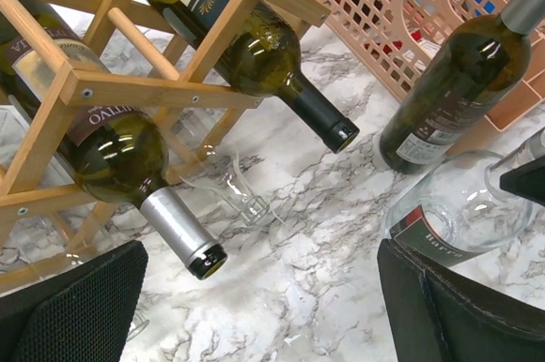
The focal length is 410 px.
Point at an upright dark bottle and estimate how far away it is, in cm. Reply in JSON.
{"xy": [452, 81], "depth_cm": 36.2}
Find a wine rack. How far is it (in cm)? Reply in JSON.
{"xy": [80, 86], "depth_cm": 23.3}
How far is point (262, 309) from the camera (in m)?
0.431
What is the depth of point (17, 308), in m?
0.083
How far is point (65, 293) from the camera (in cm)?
9.3
